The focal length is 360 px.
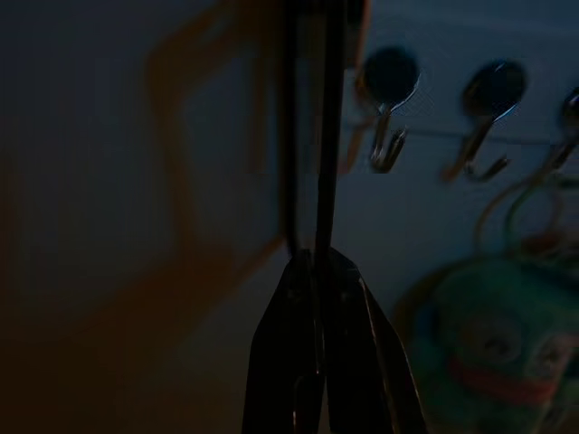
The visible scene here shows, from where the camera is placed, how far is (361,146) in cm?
13.7

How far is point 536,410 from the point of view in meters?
0.16

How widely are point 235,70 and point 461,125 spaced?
0.283 feet

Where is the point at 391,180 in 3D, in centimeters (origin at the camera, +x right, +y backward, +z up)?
(4.1, -14.5, 1.5)

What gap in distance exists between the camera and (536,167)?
152 millimetres

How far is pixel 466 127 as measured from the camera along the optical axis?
137 millimetres

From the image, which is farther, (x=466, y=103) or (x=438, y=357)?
(x=438, y=357)

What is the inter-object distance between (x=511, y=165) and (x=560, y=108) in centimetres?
2.6

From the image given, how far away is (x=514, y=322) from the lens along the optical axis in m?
0.15

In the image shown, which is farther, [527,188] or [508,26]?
[527,188]

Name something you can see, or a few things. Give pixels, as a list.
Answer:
- strap (308, 136)

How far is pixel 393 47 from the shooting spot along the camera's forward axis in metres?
0.12

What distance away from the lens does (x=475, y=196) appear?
15.6 cm

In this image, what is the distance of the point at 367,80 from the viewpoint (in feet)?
0.41

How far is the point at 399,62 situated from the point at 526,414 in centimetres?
16.7

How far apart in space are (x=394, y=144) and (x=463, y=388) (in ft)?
0.40

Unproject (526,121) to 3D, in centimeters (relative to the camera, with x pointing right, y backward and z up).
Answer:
(9.2, -14.0, 3.8)

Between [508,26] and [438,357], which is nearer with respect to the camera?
[508,26]
